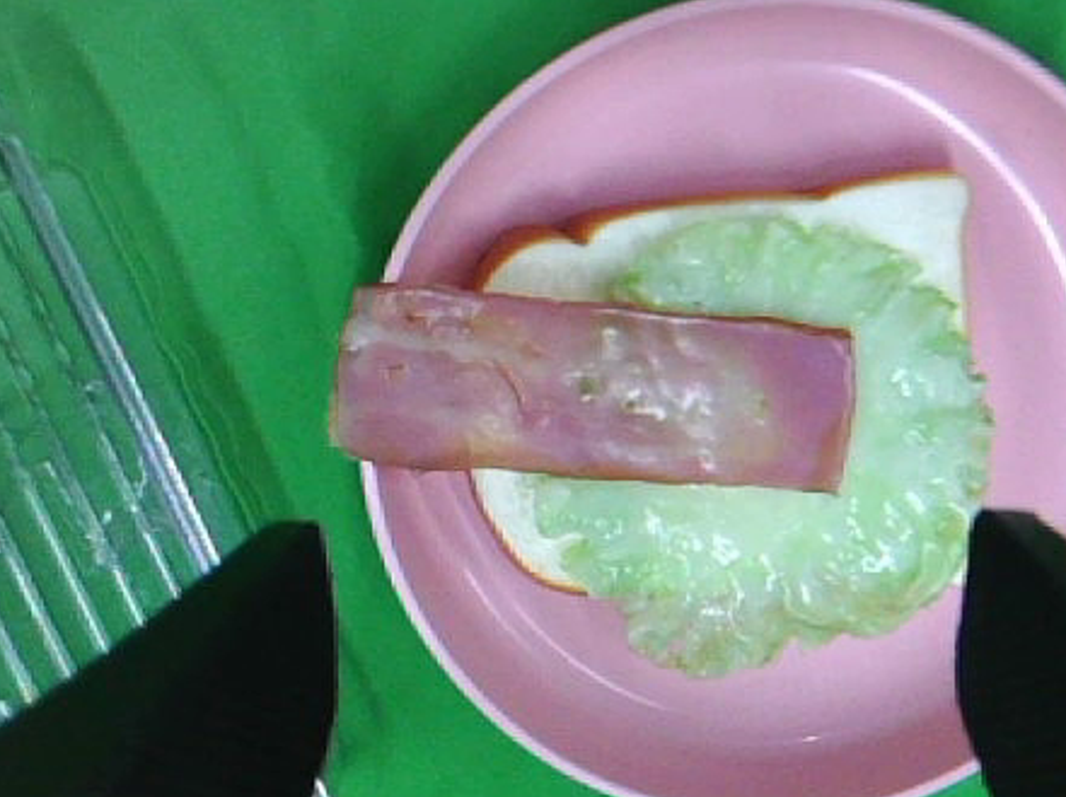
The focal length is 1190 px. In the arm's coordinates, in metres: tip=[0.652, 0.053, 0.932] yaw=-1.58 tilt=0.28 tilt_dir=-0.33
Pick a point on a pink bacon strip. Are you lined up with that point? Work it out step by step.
Pink bacon strip: at (458, 377)
Spot straight below the gripper: (566, 356)
Error right in the image ≈ -0.025 m
Error up in the image ≈ -0.005 m
Image right, in the arm's axes = (cos(yaw), sin(yaw)) = (cos(-1.58), sin(-1.58)) = (-0.009, -1.000)
Image up, in the arm's axes = (-sin(yaw), cos(yaw)) = (1.000, -0.009)
Move = error right × image right + error up × image up = -0.025 × (-0.009, -1.000) + (-0.005) × (1.000, -0.009) = (-0.005, 0.025) m
Target = tip + move = (0.652, 0.053) + (-0.005, 0.025) = (0.647, 0.078) m
Distance to move = √((-0.005)² + 0.025²) = 0.025 m
Lined up (within 0.02 m)? 0.025 ≥ 0.02, so no
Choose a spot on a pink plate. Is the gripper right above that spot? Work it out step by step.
Pink plate: at (752, 88)
Spot straight below the gripper: (566, 356)
Error right in the image ≈ 0.048 m
Error up in the image ≈ 0.065 m
Image right, in the arm's axes = (cos(yaw), sin(yaw)) = (cos(-1.58), sin(-1.58)) = (-0.009, -1.000)
Image up, in the arm's axes = (-sin(yaw), cos(yaw)) = (1.000, -0.009)
Move = error right × image right + error up × image up = 0.048 × (-0.009, -1.000) + 0.065 × (1.000, -0.009) = (0.065, -0.049) m
Target = tip + move = (0.652, 0.053) + (0.065, -0.049) = (0.717, 0.004) m
Distance to move = √(0.065² + (-0.049)²) = 0.081 m
Lined up (within 0.02 m)? 0.081 ≥ 0.02, so no
